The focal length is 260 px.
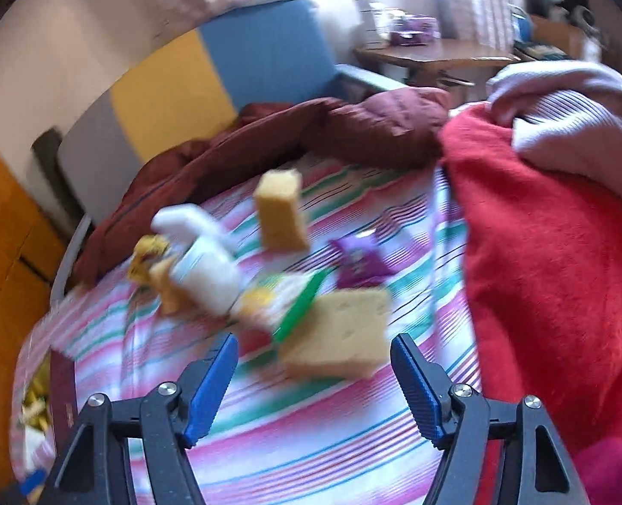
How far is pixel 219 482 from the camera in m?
0.150

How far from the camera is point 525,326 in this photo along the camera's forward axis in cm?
13.5

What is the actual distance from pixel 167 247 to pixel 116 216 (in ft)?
0.460

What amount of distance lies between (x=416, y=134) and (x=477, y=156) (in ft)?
0.293

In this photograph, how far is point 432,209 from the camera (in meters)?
0.259

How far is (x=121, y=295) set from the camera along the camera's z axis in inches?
13.55

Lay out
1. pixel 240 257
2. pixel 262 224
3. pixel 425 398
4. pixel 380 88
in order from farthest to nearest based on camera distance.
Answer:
1. pixel 380 88
2. pixel 240 257
3. pixel 262 224
4. pixel 425 398

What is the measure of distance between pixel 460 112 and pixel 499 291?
23.3 centimetres

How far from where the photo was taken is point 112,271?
0.383m

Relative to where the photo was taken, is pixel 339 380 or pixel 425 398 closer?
pixel 425 398

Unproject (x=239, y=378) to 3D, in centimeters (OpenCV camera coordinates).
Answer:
(-6.5, 11.4, 21.3)

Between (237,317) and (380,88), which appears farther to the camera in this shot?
(380,88)

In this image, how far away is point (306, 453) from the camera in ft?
0.516

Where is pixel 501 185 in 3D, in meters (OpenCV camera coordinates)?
(0.171, -0.062, 0.187)

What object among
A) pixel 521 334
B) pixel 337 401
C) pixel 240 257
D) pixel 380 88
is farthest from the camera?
pixel 380 88

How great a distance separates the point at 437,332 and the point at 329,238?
0.153 metres

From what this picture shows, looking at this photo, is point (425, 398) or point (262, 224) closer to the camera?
point (425, 398)

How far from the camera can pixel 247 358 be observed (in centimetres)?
22.5

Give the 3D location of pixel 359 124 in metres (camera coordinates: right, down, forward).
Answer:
(0.055, -0.147, 0.273)

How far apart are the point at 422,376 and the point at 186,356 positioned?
9.63 inches

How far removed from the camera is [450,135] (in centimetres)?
24.7

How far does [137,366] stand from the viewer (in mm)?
244

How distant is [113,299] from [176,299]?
0.212 metres
